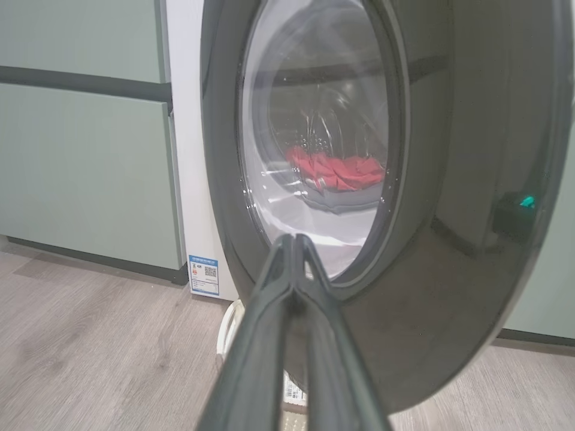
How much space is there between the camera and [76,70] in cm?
54.5

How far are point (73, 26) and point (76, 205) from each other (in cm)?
37.2

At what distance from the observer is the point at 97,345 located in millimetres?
647

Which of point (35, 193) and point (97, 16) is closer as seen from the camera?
point (97, 16)

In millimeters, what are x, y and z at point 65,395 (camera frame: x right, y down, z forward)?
(-422, 342, 545)

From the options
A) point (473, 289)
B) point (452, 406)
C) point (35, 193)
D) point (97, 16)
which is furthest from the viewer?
point (35, 193)

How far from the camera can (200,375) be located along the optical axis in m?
0.60

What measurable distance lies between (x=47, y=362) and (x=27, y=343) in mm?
83

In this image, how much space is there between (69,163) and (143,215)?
18.5cm

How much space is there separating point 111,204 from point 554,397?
1105mm

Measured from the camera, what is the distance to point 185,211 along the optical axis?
632mm

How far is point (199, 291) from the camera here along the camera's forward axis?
0.75 metres

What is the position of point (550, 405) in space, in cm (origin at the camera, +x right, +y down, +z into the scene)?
(58.9, 42.8, 58.5)

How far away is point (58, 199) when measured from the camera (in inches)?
27.46

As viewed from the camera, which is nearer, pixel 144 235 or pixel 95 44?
pixel 95 44

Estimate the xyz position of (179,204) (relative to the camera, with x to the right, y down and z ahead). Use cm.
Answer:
(-22.9, -2.4, 64.3)

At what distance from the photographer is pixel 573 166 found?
0.46m

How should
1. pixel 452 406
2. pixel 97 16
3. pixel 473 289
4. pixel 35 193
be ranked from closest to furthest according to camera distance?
pixel 473 289 < pixel 97 16 < pixel 452 406 < pixel 35 193

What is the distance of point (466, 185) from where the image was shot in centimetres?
9.8

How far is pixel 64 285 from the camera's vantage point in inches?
31.26

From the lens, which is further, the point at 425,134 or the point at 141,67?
the point at 141,67

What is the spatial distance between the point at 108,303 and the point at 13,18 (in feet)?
2.02

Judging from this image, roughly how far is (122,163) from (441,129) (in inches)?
25.73
